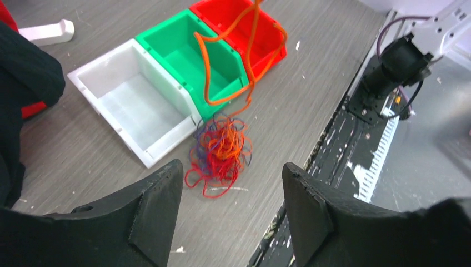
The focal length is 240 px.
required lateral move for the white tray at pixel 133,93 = left
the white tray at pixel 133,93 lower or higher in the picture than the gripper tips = higher
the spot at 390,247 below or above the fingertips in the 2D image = below
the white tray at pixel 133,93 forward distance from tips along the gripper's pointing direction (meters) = 0.266
